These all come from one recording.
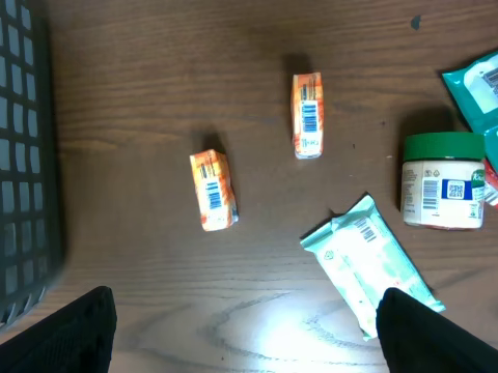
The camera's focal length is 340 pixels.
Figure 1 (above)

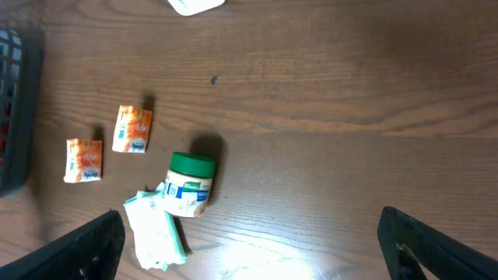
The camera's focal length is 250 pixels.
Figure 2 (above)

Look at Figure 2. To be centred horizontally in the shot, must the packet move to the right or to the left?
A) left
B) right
B) right
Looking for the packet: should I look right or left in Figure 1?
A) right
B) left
A) right
